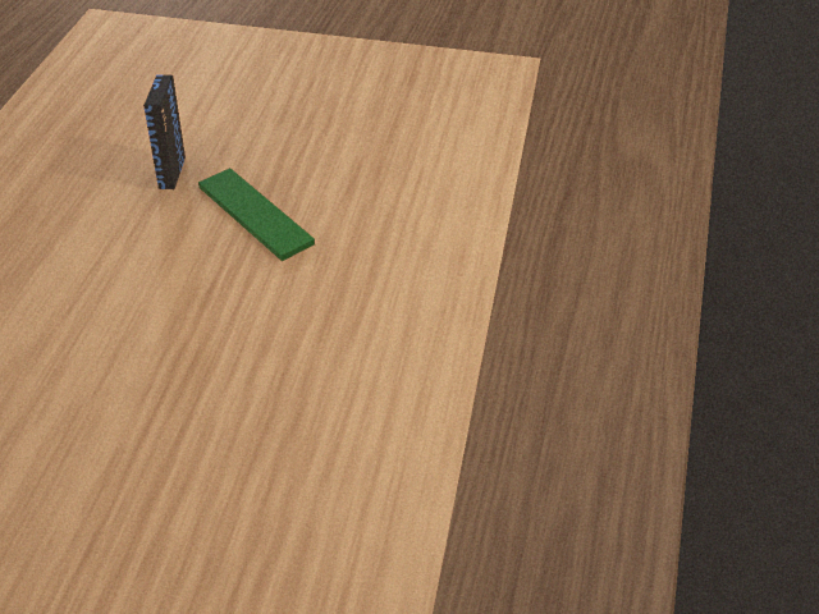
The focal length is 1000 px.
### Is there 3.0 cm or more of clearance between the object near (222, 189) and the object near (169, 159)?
No.

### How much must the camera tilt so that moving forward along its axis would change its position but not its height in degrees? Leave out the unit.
44

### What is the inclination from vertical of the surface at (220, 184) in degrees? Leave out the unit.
90

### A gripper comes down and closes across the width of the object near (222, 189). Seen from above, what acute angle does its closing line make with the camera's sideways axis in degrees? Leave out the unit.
43

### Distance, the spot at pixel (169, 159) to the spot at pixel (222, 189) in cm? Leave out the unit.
4.6

